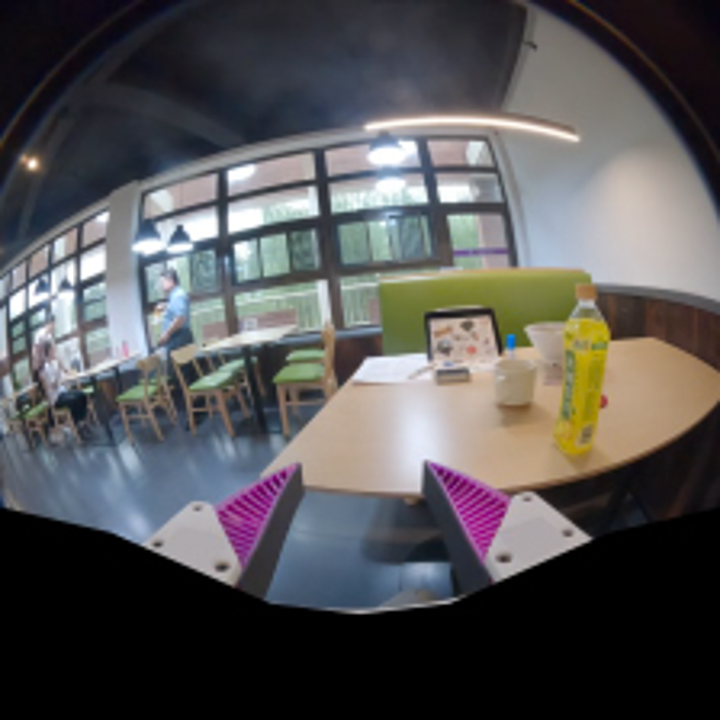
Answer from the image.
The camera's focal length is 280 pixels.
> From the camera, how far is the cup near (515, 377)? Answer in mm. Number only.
433
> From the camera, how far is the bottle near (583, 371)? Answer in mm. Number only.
259
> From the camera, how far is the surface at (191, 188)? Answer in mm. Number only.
2586
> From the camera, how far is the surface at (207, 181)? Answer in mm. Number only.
2588
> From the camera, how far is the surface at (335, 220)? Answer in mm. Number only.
2896
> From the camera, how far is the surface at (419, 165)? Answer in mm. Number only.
2659
